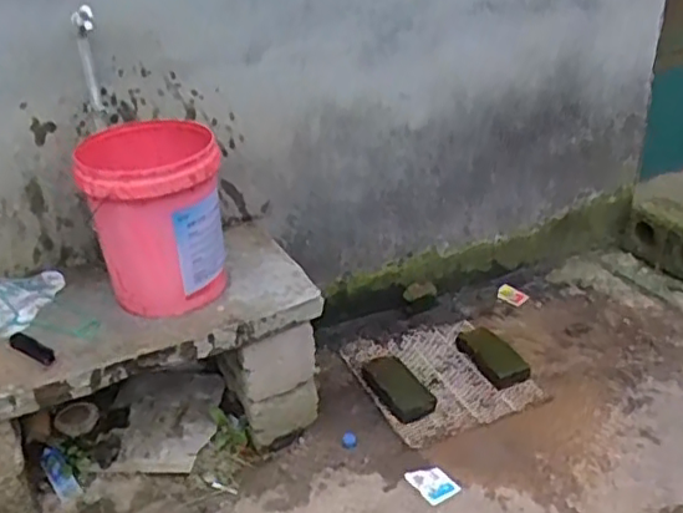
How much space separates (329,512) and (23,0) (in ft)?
4.407

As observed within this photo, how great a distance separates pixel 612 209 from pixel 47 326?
1836 mm

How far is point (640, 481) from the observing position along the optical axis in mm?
1728

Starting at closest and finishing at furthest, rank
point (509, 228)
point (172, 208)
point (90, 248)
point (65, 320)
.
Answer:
1. point (172, 208)
2. point (65, 320)
3. point (90, 248)
4. point (509, 228)

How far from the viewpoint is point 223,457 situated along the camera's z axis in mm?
1882

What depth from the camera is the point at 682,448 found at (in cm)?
180.1

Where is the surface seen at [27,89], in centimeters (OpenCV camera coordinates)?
(-73.3, -39.1, 170.7)

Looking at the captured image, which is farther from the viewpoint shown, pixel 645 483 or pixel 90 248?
pixel 90 248

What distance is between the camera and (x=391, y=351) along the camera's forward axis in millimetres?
2253

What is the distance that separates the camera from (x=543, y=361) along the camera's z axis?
7.148 ft

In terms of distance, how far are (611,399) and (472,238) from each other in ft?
2.326

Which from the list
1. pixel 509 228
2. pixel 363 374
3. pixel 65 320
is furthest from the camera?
pixel 509 228

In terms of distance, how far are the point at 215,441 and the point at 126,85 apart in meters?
0.930

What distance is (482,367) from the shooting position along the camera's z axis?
2.205 meters

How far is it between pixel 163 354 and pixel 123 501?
47.0 cm

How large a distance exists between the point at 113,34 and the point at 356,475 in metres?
1.213

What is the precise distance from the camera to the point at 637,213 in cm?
248.3

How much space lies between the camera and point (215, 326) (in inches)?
66.32

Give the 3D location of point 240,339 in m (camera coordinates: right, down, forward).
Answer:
(-0.229, 0.188, 1.663)

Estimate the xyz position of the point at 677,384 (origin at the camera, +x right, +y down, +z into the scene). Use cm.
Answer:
(92.3, 35.0, 203.6)

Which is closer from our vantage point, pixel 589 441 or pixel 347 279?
pixel 589 441

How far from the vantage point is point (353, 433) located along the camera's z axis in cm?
194.7
